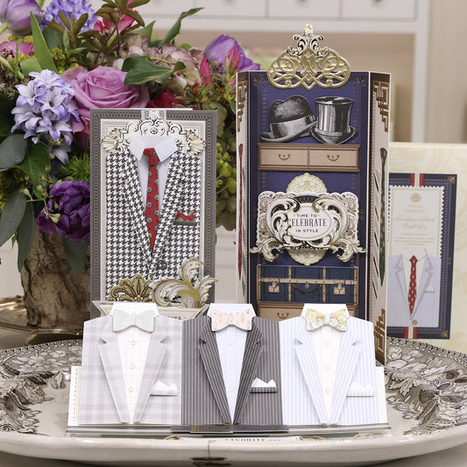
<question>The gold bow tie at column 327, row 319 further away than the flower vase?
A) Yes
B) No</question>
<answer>B)</answer>
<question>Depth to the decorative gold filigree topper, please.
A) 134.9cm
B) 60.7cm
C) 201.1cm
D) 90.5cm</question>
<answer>D)</answer>
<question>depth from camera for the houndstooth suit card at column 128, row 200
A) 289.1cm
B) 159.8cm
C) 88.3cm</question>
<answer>C)</answer>
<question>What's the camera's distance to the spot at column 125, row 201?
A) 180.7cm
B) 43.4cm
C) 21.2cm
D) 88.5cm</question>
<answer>D)</answer>
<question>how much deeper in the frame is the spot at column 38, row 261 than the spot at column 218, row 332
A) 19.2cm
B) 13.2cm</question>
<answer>A)</answer>
